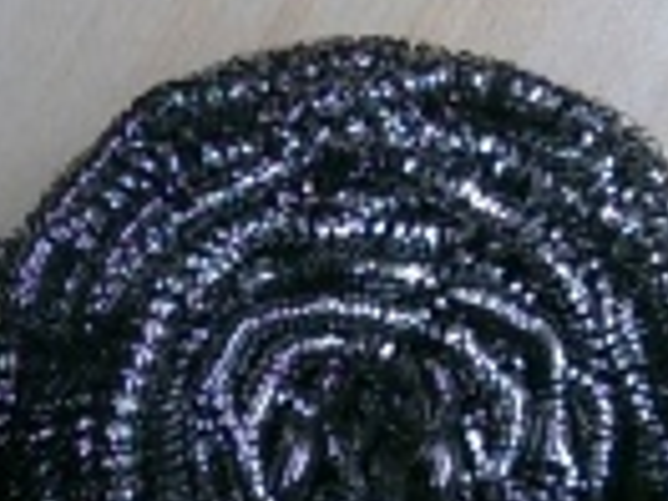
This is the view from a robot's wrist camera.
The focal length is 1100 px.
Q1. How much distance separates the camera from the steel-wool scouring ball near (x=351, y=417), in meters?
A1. Depth: 0.082 m.

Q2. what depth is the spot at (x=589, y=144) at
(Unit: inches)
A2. That's 3.4 in.

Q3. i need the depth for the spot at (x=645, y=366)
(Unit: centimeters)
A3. Maybe 8.5 cm.

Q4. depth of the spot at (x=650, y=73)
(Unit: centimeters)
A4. Its depth is about 13.9 cm.

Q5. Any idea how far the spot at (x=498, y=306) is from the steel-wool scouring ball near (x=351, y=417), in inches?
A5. approx 0.5 in

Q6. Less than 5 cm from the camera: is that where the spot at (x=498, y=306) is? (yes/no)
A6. No

